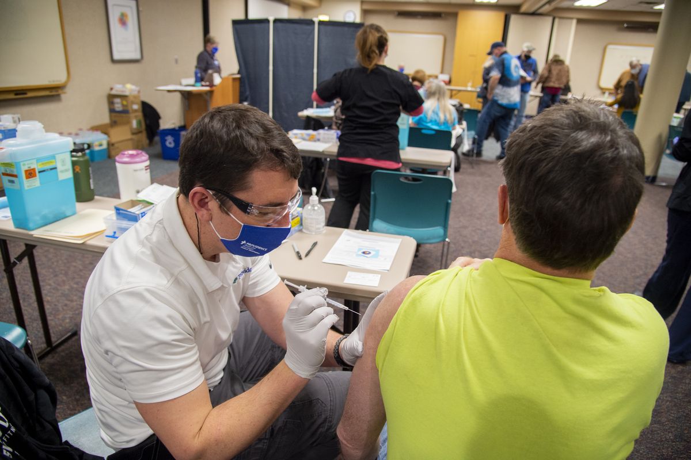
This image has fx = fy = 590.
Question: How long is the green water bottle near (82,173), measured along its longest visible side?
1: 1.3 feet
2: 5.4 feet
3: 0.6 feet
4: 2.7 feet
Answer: 3

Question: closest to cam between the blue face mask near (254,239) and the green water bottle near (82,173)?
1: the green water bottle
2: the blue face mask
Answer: 2

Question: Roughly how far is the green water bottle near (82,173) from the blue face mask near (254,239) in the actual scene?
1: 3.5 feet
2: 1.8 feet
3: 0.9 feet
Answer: 1

